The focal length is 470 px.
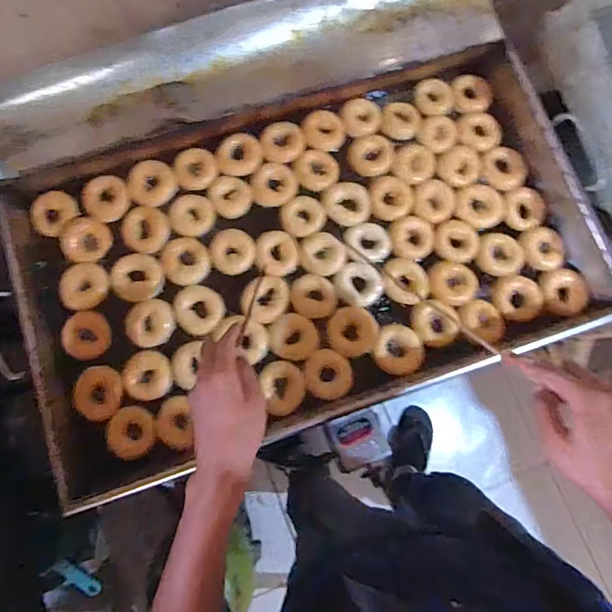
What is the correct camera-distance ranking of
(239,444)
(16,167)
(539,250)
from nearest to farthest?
(239,444)
(16,167)
(539,250)

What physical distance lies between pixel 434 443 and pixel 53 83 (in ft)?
4.684

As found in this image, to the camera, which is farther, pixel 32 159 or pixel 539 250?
pixel 539 250

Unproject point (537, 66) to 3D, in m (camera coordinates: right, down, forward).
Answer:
(0.438, -0.462, 0.881)

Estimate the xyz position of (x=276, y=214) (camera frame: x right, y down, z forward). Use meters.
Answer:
(-0.051, -0.153, 0.746)

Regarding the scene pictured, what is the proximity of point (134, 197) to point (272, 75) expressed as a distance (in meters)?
0.295

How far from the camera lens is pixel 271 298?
72.8 cm

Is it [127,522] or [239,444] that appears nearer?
[239,444]

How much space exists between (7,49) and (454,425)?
4.934 feet

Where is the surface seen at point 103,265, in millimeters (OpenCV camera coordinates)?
(-317, -66, 696)

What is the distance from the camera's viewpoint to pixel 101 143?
676 mm

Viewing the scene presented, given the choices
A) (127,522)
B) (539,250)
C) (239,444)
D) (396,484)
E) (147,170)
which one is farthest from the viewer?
(396,484)

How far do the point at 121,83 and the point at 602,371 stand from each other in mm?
1526

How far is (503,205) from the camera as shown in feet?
2.596

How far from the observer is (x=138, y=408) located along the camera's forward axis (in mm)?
687

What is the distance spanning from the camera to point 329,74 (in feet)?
2.380

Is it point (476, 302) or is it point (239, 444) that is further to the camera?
point (476, 302)

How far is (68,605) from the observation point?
112.2cm

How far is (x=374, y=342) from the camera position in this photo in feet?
2.441

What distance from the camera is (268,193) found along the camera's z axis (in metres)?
0.747

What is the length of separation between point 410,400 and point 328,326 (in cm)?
89.7

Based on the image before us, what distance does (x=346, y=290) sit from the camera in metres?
0.745

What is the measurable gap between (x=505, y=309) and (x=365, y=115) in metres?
0.388
